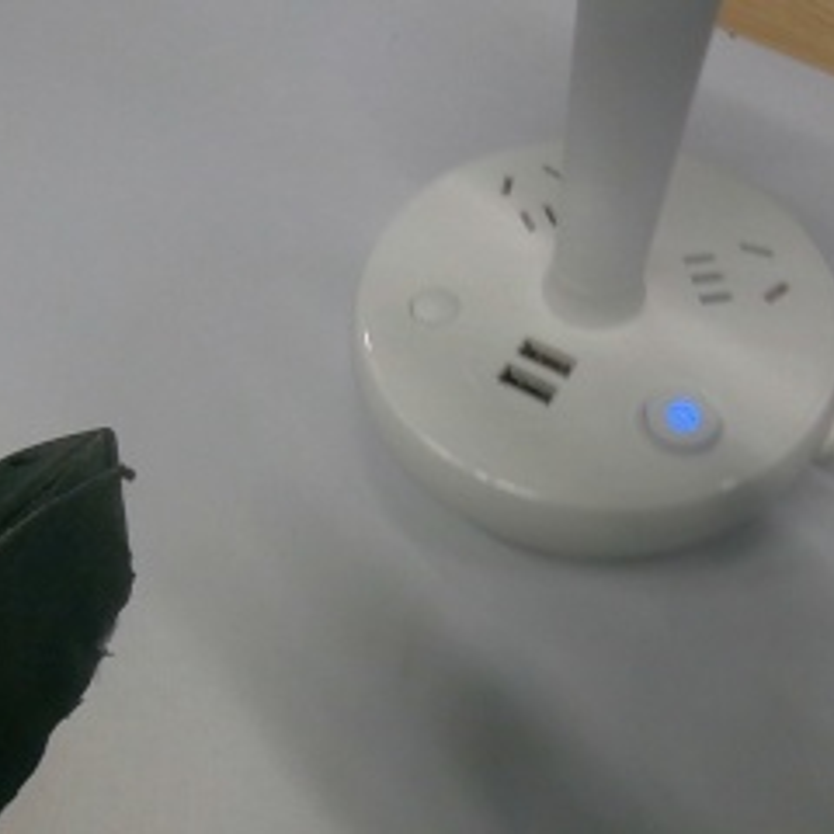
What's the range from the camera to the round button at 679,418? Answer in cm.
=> around 16.1 centimetres
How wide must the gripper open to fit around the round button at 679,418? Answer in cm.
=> around 1.5 centimetres
